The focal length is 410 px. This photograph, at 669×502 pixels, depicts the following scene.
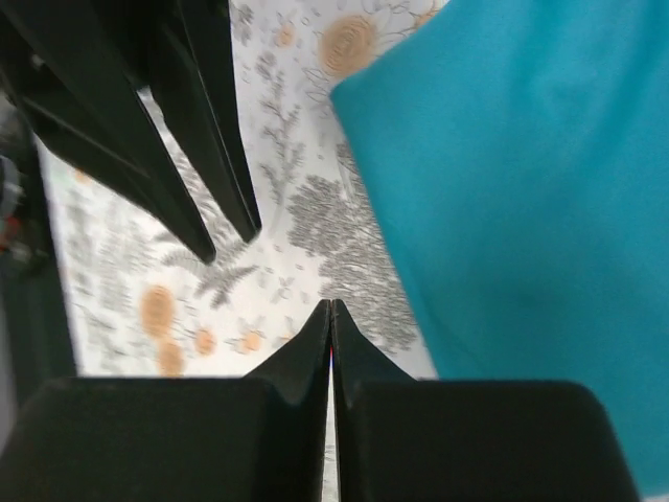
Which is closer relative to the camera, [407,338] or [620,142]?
[620,142]

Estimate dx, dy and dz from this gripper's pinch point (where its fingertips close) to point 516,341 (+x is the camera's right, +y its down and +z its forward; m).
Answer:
(0.086, 0.021, 0.040)

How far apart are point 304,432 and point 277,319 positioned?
0.221 metres

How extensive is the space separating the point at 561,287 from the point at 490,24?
0.133m

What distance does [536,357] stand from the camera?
18.5 centimetres

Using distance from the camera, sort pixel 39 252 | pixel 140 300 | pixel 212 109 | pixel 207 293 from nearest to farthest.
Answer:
pixel 212 109 → pixel 207 293 → pixel 140 300 → pixel 39 252

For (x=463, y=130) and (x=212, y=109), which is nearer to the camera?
(x=212, y=109)

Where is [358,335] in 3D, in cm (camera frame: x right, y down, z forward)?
(0.6, 2.1, 10.8)

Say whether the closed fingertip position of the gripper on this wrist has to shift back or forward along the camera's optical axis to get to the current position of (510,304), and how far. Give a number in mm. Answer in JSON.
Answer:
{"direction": "forward", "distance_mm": 42}

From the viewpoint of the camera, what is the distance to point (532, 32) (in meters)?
0.192

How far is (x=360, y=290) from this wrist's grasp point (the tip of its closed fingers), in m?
0.091

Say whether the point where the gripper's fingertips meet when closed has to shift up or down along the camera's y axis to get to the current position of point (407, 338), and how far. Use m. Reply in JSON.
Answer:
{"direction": "down", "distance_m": 0.026}

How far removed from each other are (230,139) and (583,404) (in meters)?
0.132

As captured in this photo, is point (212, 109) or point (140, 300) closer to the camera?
point (212, 109)

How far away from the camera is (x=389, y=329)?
228mm

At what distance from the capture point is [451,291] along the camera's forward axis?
0.206 metres

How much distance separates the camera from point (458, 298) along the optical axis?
204 millimetres

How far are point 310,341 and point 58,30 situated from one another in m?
0.100

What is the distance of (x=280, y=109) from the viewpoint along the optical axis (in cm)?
27.7

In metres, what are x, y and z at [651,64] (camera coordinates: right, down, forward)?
(0.130, -0.078, 0.167)

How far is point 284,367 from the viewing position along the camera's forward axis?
0.280ft

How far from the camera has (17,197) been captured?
424mm

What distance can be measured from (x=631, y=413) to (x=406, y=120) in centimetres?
17.1

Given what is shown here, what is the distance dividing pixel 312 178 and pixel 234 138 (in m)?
0.120

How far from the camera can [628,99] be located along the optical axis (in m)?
0.170

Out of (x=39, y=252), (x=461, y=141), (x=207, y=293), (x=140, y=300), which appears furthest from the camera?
(x=39, y=252)

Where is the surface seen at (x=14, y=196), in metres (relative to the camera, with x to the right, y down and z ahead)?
(-0.333, -0.062, 0.421)
